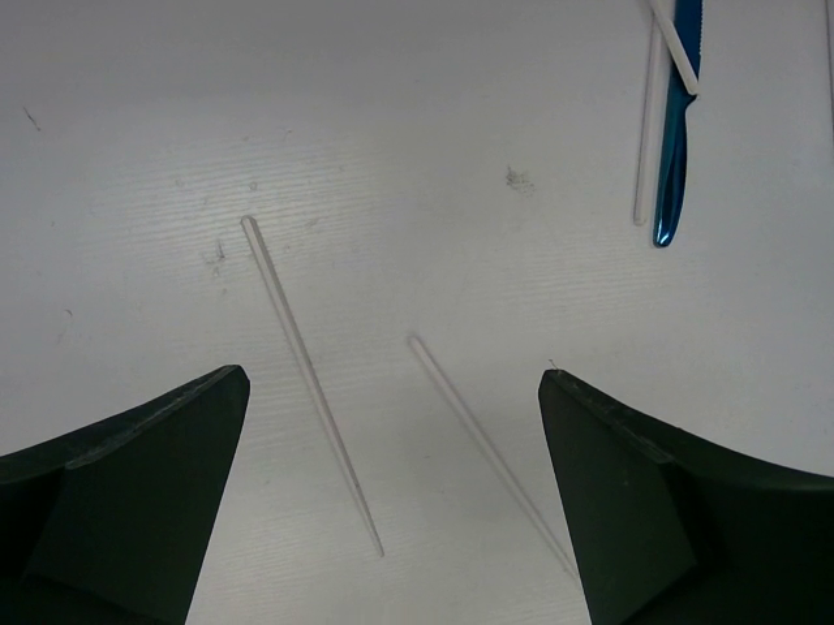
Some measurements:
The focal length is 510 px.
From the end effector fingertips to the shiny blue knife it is 11.0 inches.
